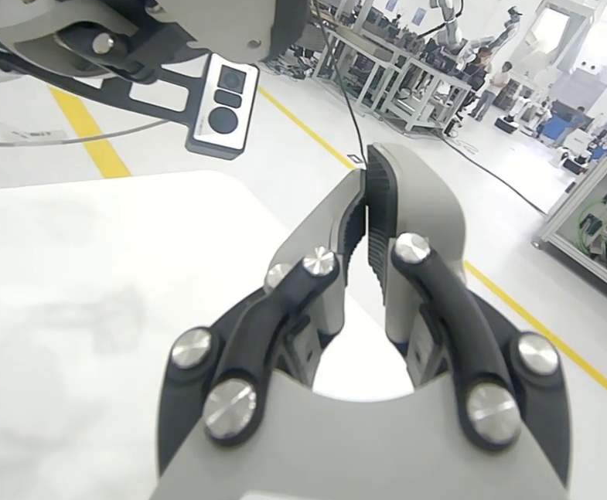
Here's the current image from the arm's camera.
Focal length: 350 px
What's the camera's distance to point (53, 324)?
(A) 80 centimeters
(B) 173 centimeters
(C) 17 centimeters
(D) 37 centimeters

D

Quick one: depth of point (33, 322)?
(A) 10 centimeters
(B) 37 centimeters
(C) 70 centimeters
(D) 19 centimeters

B

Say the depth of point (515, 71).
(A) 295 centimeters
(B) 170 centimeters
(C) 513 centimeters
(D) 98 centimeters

C

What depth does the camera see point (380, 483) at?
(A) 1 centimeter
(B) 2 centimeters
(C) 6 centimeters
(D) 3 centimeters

C

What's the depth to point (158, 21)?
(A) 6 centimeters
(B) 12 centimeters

B

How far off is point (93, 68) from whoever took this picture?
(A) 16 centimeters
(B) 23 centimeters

A

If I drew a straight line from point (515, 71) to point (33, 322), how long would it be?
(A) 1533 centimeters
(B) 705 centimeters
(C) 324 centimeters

B

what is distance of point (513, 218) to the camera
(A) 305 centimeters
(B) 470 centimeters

A

